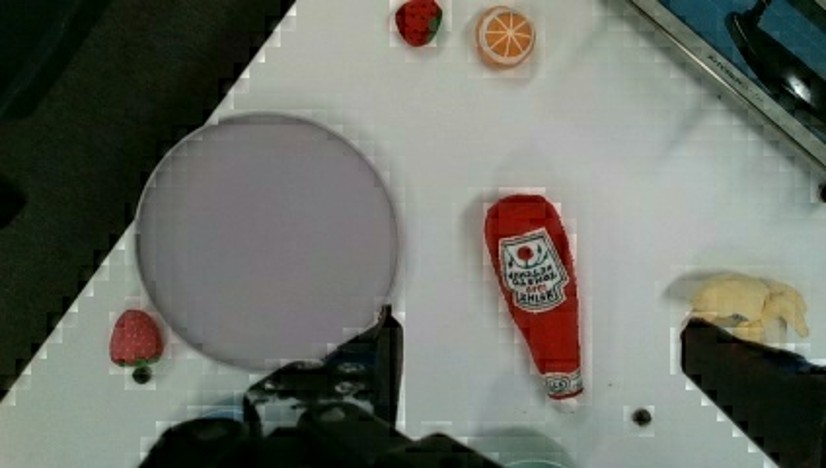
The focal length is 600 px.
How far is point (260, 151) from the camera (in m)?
0.522
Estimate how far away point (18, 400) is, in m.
0.526
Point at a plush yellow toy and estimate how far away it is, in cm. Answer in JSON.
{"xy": [745, 301], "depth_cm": 49.5}
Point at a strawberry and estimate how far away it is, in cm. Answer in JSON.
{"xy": [137, 338], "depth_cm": 51.9}
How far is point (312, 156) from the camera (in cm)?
52.2
